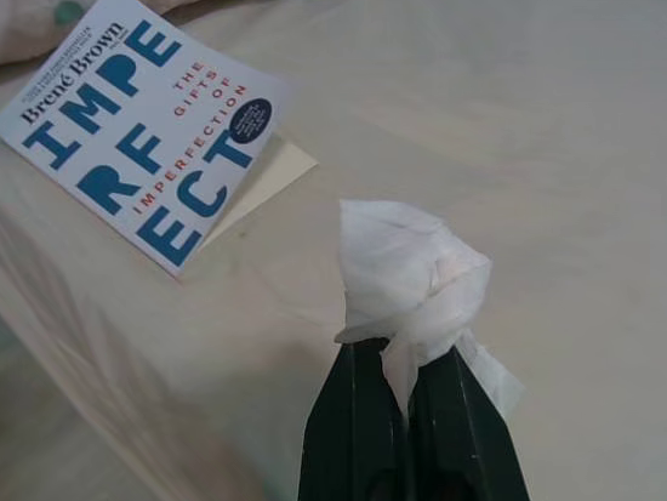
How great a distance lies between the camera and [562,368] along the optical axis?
11.53 inches

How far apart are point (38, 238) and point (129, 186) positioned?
6.4cm

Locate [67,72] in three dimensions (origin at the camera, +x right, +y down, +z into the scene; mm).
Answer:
(-191, -128, 353)

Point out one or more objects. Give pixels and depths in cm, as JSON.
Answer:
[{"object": "book", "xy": [140, 121], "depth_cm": 33.2}, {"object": "crumpled white tissue", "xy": [420, 280], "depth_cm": 8.1}]

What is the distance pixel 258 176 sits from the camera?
330mm

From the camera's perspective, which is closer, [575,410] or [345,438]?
[345,438]

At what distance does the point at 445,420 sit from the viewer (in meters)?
0.069

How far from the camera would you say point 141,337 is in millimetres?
275

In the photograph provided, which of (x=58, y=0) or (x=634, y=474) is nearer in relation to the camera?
(x=634, y=474)

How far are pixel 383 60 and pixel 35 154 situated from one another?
12.95 inches

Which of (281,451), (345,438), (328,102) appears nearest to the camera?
(345,438)

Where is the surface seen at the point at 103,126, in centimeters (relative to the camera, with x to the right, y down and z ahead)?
(-15.7, -8.5, 33.5)

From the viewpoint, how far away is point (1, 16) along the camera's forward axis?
1.138 ft

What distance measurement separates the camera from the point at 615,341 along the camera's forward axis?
0.309 metres

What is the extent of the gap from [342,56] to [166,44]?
19.5cm

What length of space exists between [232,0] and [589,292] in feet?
1.486

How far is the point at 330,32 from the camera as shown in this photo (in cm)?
52.1

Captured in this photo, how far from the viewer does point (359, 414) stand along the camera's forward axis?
7.1cm
